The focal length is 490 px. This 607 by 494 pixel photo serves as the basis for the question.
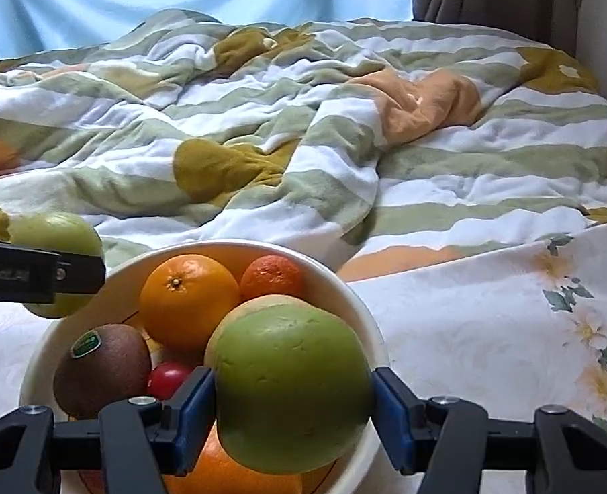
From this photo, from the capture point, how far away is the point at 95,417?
0.749 ft

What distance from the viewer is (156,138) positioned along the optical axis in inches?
28.12

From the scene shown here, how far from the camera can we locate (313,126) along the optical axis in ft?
2.310

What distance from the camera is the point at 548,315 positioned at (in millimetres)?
291

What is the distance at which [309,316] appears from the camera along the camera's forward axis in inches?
5.14

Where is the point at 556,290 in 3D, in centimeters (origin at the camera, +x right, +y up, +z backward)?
(17.1, -2.8, -30.7)

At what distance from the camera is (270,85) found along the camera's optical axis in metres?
0.912

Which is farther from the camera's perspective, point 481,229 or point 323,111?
point 323,111

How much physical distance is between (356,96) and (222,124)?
0.757ft

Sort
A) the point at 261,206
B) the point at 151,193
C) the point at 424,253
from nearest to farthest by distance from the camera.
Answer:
1. the point at 424,253
2. the point at 261,206
3. the point at 151,193

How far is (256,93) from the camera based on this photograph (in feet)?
2.927

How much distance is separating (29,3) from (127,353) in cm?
146.5

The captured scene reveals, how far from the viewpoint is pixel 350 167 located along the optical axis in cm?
65.1

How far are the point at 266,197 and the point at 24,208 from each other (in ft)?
1.220

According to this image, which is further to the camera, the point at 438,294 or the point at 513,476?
the point at 438,294

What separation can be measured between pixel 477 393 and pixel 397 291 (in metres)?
0.093

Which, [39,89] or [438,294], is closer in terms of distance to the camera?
[438,294]

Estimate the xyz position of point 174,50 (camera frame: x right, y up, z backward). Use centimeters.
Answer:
(-27.6, 42.7, -100.1)

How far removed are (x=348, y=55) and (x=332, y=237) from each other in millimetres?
528

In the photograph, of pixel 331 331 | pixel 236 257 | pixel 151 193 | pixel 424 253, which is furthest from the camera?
pixel 151 193

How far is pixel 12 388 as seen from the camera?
27.6cm

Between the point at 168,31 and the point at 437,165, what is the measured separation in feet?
2.361

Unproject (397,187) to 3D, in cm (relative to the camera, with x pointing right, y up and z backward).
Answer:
(13.3, 8.3, -69.4)
